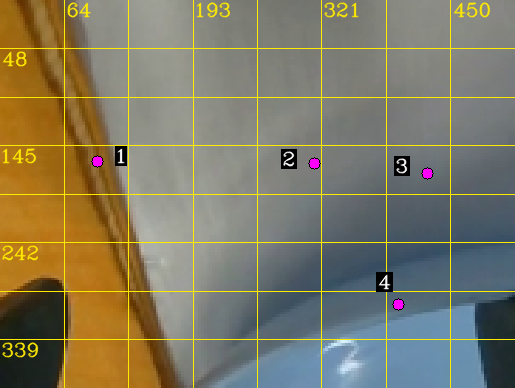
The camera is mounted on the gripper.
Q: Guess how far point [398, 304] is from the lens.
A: 0.147 m
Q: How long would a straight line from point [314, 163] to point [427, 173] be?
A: 0.022 m
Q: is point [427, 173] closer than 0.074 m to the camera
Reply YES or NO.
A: NO
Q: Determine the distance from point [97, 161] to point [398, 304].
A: 0.065 m
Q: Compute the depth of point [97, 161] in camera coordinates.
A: 0.151 m
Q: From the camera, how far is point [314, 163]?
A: 0.147 m
